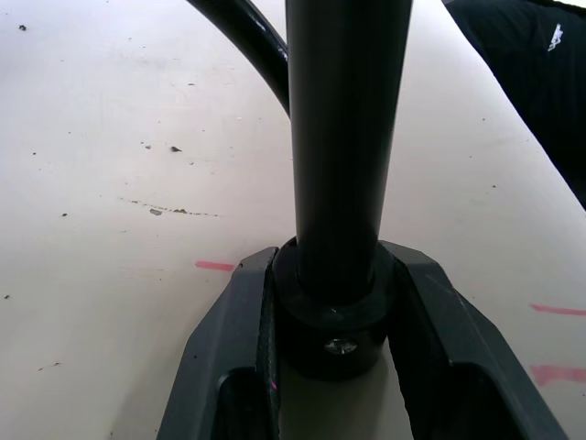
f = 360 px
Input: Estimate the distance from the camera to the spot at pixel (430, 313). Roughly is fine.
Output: 64 mm
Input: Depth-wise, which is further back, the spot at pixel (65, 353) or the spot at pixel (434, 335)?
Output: the spot at pixel (65, 353)
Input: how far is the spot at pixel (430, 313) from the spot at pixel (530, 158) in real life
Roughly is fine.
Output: 128 mm
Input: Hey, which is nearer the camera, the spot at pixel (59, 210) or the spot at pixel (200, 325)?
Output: the spot at pixel (200, 325)
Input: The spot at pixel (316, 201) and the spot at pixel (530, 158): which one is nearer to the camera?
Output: the spot at pixel (316, 201)
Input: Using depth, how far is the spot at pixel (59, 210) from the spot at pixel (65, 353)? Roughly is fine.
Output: 54 mm
